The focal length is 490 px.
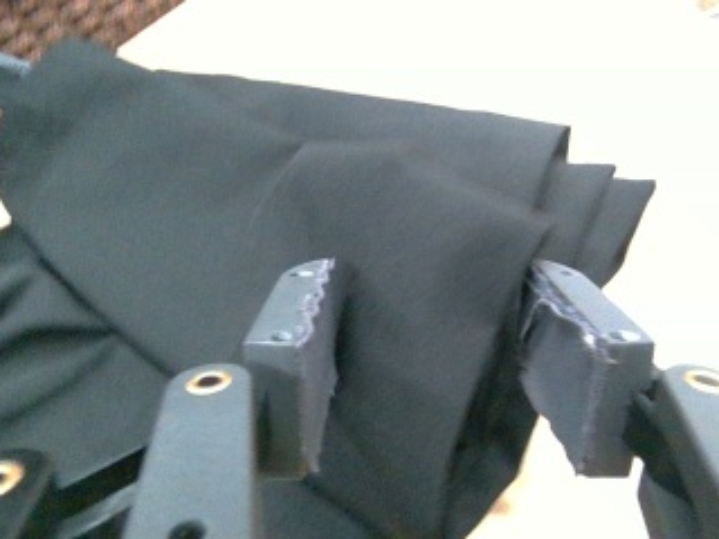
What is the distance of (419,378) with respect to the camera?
0.099m

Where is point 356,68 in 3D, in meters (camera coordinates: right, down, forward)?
(-0.001, -0.110, 0.267)

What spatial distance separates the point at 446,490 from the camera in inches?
3.97

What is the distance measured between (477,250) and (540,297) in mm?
17

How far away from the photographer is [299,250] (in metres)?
0.137

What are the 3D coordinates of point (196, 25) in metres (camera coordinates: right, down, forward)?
(-0.123, -0.185, 0.376)

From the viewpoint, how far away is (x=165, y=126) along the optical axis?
7.33 inches

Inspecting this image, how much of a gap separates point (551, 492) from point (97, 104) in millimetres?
212

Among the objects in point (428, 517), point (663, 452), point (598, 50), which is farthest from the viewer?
point (598, 50)

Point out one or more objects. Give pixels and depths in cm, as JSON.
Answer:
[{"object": "garment", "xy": [419, 225], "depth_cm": 10.6}]

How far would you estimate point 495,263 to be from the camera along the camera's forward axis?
0.096 metres

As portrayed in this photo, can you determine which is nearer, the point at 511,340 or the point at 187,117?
the point at 511,340

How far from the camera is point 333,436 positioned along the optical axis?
4.54 inches

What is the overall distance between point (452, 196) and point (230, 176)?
9.4cm

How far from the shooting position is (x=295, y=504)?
127 millimetres

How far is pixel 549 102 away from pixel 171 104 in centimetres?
15.2

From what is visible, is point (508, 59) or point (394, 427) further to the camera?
point (508, 59)

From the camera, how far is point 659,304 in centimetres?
13.7
